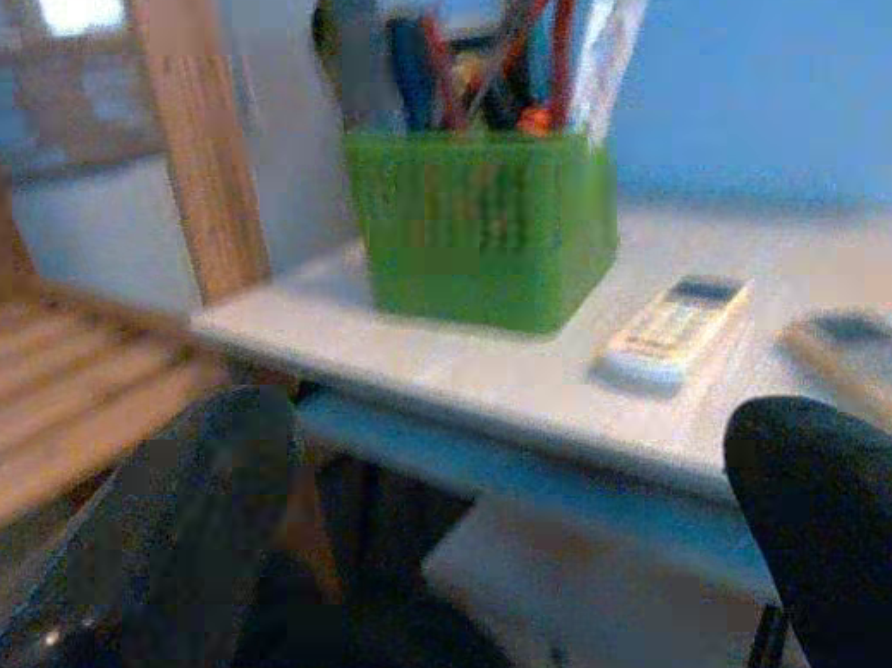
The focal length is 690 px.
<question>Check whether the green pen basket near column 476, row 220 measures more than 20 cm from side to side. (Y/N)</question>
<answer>N</answer>
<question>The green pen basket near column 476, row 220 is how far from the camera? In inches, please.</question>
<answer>16.5</answer>
